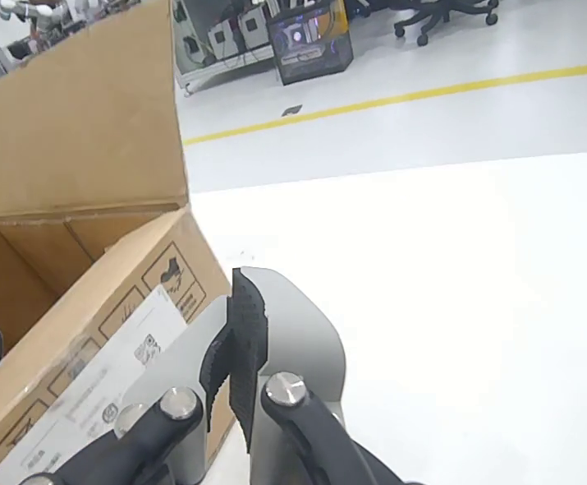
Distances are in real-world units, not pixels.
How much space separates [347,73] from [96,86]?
9.145ft

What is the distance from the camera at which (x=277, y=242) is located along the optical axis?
0.47 m

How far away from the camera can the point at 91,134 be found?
30.6 cm

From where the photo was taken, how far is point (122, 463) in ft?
0.20

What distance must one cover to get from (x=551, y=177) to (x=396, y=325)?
22.9 centimetres

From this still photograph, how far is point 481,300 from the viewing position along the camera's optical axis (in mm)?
323

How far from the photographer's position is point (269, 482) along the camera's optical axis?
0.08 m

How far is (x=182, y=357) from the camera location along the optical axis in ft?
0.30

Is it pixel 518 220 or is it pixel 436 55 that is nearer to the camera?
pixel 518 220

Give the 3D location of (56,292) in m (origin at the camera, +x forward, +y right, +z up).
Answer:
(0.443, -0.293, -0.059)

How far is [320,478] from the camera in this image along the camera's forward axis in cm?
6.8

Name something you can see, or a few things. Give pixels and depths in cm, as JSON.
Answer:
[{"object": "box", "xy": [89, 126], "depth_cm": 30.5}]

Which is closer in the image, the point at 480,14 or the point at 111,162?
the point at 111,162

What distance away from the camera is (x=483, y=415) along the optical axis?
0.25m

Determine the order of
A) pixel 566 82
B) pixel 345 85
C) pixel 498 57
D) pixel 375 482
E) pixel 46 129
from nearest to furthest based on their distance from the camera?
1. pixel 375 482
2. pixel 46 129
3. pixel 566 82
4. pixel 498 57
5. pixel 345 85

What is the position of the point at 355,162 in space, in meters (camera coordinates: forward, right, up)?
(1.855, 0.260, 0.349)

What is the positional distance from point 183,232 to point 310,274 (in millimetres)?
175

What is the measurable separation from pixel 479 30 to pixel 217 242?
2.84 metres
